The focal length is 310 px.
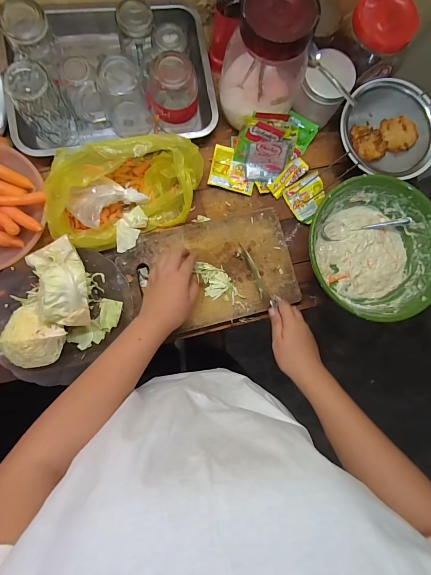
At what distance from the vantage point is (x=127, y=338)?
402mm

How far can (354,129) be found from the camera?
1.867ft

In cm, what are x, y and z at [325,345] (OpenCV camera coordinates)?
(47.8, 25.0, 136.0)

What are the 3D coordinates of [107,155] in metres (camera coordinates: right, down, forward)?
(-0.159, -0.195, 0.456)

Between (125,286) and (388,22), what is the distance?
59.1 cm

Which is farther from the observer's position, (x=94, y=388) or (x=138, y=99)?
(x=138, y=99)

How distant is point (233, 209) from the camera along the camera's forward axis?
576mm

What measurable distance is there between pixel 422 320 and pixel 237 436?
4.571 feet

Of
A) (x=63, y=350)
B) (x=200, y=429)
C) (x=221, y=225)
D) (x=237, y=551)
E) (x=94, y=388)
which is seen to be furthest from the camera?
(x=221, y=225)

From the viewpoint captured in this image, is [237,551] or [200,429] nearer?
[237,551]

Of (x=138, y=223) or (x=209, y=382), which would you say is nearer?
(x=209, y=382)

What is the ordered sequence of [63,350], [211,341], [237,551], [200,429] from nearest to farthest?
[237,551], [200,429], [63,350], [211,341]

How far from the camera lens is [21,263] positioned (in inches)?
19.84

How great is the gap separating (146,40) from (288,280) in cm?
47.4

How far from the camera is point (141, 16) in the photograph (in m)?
0.489

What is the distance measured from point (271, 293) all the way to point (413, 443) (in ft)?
3.953

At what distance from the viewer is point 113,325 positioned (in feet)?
1.653

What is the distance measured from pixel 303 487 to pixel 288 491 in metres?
0.011

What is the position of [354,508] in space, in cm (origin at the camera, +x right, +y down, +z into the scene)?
(9.1, 14.4, 21.0)

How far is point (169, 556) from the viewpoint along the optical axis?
17.6cm

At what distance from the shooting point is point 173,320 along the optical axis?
0.458m

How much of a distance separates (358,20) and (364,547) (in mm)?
653

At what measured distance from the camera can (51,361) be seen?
0.481 m
